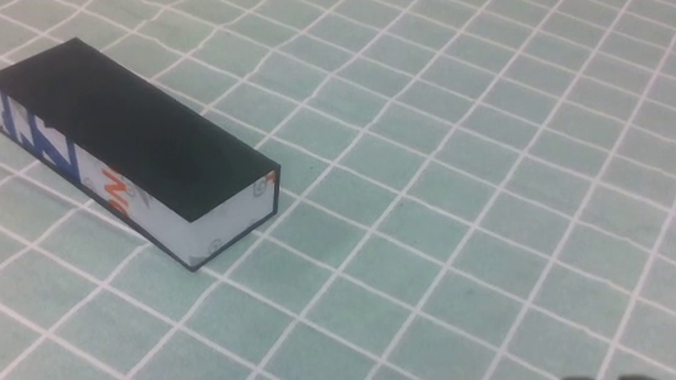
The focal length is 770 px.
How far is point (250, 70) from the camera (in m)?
0.549
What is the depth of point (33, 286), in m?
0.401
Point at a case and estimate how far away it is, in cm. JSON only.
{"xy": [135, 161], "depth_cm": 41.8}
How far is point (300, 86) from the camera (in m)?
0.543
